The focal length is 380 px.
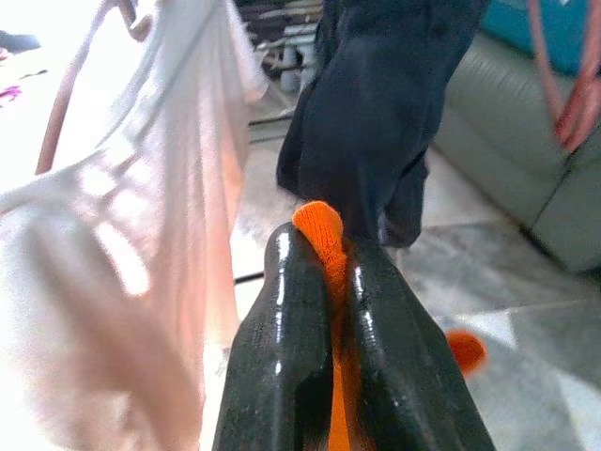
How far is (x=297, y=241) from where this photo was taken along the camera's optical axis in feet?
0.26

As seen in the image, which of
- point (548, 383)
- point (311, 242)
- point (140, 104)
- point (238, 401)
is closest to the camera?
point (238, 401)

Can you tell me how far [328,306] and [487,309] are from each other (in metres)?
0.99

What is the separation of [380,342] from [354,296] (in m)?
0.01

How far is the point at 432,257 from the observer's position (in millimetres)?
1044

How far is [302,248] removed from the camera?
0.08 meters

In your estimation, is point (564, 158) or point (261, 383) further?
point (564, 158)

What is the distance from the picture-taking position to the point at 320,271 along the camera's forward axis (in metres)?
0.07

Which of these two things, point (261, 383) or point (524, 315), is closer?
point (261, 383)

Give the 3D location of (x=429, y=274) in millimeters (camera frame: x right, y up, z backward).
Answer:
(334, -130, -1001)

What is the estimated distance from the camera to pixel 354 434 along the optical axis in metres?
0.06

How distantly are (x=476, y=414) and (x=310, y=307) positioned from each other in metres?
0.03

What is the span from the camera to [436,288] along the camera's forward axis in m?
0.97

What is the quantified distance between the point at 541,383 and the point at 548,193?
0.45 metres

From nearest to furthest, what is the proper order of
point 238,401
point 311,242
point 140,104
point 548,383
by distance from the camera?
point 238,401, point 311,242, point 140,104, point 548,383

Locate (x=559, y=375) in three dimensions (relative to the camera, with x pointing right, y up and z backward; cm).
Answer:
(55.8, -32.5, -82.3)

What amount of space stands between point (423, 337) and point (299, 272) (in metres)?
0.02

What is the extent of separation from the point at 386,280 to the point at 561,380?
97.6 cm

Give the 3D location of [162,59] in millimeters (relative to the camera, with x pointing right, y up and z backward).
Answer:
(-86, 102, -233)

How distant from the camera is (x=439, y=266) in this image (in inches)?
40.22

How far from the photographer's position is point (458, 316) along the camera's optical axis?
915 millimetres

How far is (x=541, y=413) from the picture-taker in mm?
771
